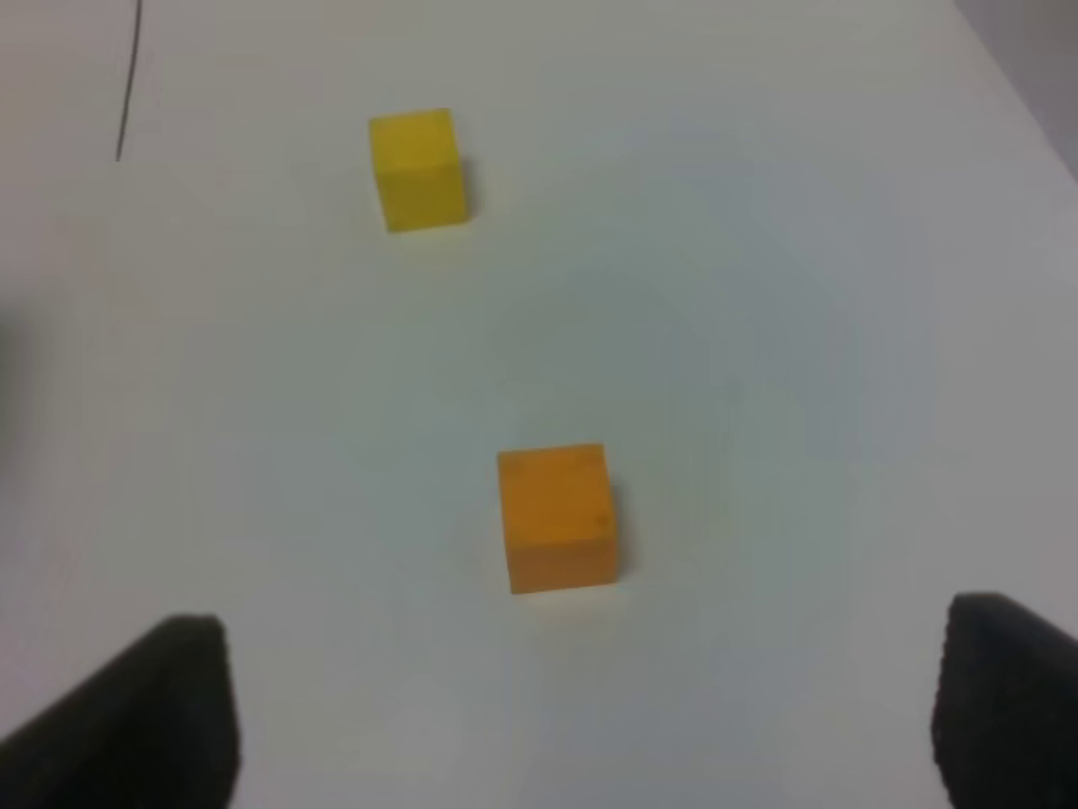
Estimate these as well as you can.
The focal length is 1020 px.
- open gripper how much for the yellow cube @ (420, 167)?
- approximately 4.0 cm
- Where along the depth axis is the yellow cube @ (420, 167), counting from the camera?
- approximately 46.9 cm
